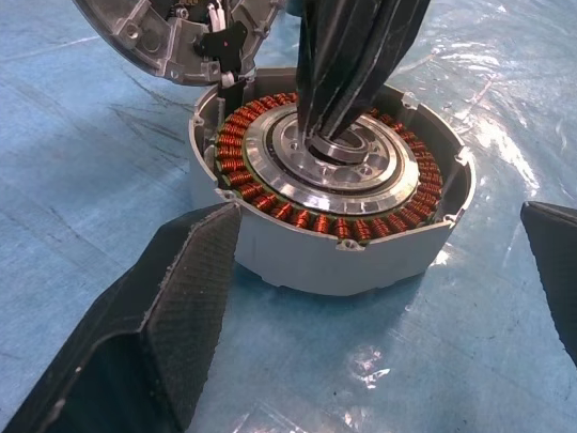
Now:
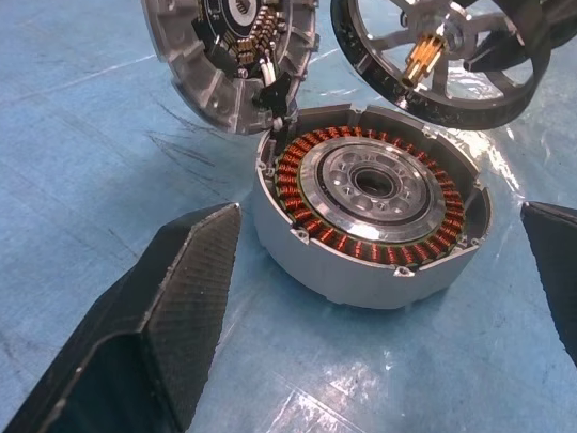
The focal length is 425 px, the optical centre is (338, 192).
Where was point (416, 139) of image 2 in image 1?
[394, 110]
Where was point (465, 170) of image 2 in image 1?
[448, 145]
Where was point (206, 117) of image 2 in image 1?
[129, 55]
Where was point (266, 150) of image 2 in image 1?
[211, 108]
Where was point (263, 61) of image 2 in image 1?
[213, 7]
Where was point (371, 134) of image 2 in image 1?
hidden
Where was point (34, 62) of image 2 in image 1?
out of view
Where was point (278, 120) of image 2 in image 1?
[228, 75]
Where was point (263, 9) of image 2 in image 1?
out of view
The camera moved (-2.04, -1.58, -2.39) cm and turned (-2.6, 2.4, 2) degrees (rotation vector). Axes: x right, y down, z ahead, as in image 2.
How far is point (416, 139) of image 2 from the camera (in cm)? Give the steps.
In image 1: (394, 110)
Lens distortion: small
With the camera's turn undone = (394, 110) rotated by (2.6, -2.4, -2) degrees = (373, 89)
Disparity in y = 89 - 139 = -50 px
Pixels from centre = 89 - 192 = -103 px
Depth = (focal length * move down - pixels from centre * move ahead) / disparity = (425 * (-1.58) - (-103) * (-2.39)) / (-50) = (-671.5 - 246.17) / (-50) = -917.67 / (-50) = 18.4 cm
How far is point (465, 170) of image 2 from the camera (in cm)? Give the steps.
In image 1: (448, 145)
Lens distortion: small
With the camera's turn undone = (448, 145) rotated by (2.6, -2.4, -2) degrees = (428, 122)
Disparity in y = 122 - 170 = -48 px
Pixels from centre = 122 - 192 = -70 px
Depth = (focal length * move down - pixels from centre * move ahead) / disparity = (425 * (-1.58) - (-70) * (-2.39)) / (-48) = (-671.5 - 167.3) / (-48) = -838.8 / (-48) = 17.5 cm
